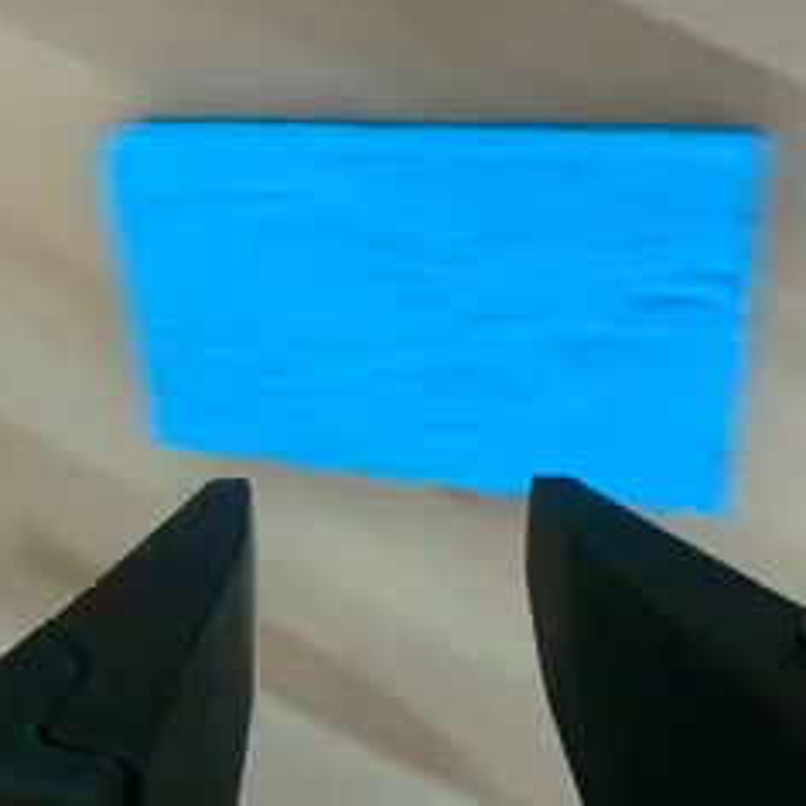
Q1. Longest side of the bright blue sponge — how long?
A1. approx. 10.3 centimetres

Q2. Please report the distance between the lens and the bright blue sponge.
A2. approx. 18.2 centimetres

